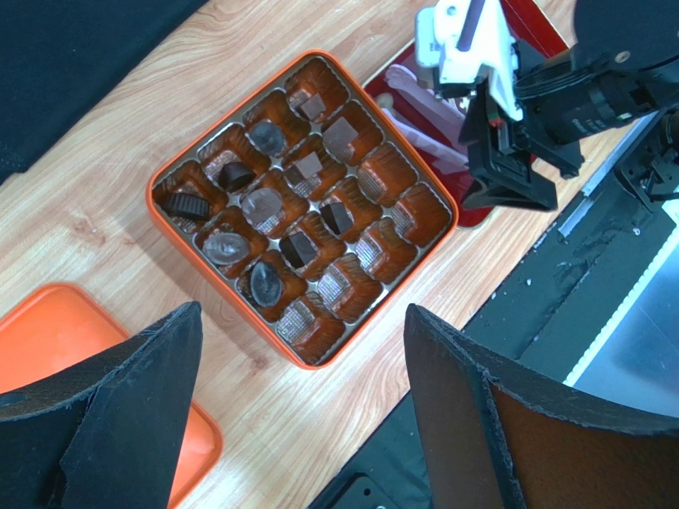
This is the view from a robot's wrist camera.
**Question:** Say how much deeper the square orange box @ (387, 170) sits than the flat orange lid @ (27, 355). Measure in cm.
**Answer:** 7.6

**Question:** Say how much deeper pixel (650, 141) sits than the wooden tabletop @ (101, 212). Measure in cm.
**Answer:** 19.3

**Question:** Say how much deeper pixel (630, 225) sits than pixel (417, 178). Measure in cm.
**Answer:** 13.7

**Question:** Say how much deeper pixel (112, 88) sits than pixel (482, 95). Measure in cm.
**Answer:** 4.7

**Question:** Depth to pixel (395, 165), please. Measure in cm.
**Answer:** 38.3

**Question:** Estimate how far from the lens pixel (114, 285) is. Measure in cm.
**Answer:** 33.8

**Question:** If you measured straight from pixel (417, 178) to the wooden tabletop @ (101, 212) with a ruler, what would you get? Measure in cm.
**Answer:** 25.1

